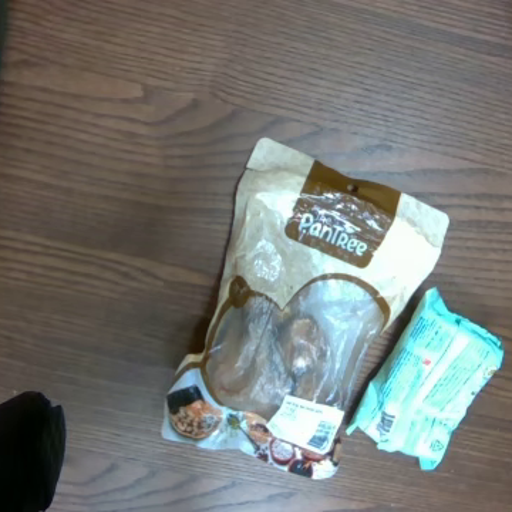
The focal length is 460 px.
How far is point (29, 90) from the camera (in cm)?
32.7
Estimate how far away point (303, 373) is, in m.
0.327
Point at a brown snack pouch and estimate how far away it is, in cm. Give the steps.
Pixel: (336, 239)
Edge pixels: (257, 457), (353, 179)
Apparent size = √((353 − 257)² + (457 − 179)²) = 294 px
Physical size ≈ 21.6 cm
Distance = focal length × physical size ÷ apparent size = 460 × 21.6 ÷ 294 = 33.8 cm
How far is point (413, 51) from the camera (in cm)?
34.4
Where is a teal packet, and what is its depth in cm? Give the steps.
Pixel: (443, 363)
Edge pixels: (388, 450), (468, 320)
Apparent size = √((468 − 388)² + (450 − 320)²) = 153 px
Physical size ≈ 11.6 cm
Distance = focal length × physical size ÷ apparent size = 460 × 11.6 ÷ 153 = 34.9 cm
